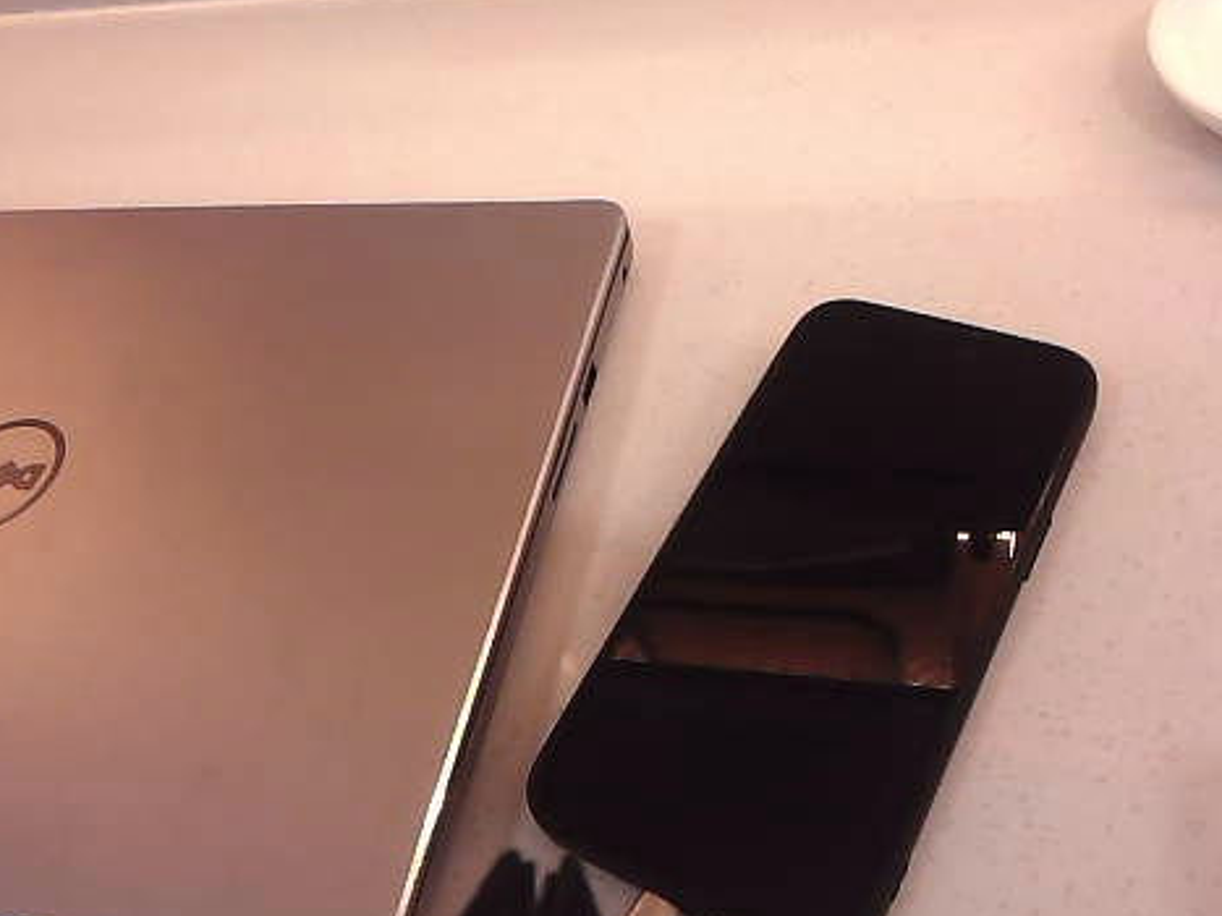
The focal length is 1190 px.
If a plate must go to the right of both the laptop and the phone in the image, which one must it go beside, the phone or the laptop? The phone.
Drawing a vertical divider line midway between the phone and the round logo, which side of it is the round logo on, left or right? Left.
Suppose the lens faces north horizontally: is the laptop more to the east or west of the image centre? West.
